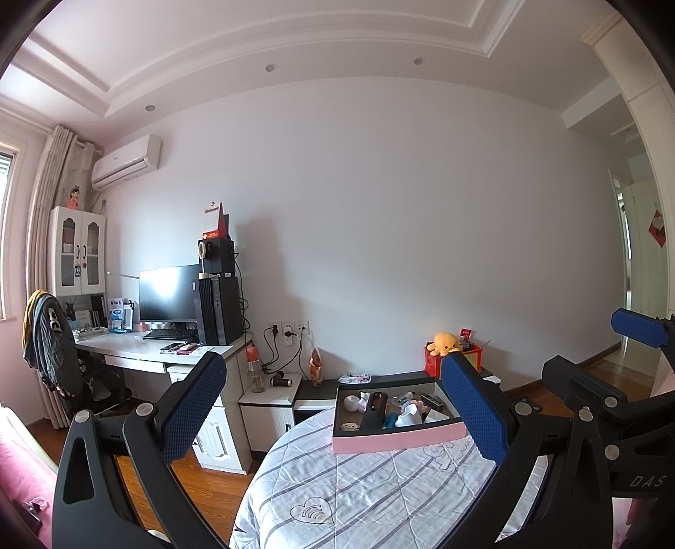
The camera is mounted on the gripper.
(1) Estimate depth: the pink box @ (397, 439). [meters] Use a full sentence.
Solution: In camera coordinates, the pink box @ (397, 439) has a depth of 0.43 metres.
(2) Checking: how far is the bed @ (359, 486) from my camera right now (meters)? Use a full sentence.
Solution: From the viewpoint of this photo, the bed @ (359, 486) is 0.34 metres away.
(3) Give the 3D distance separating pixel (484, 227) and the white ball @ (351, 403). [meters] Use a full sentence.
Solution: The real-world distance between pixel (484, 227) and the white ball @ (351, 403) is approximately 1.54 metres.
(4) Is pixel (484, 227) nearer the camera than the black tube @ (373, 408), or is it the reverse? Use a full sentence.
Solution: For pixel (484, 227) versus the black tube @ (373, 408), closer to the camera is the black tube @ (373, 408).
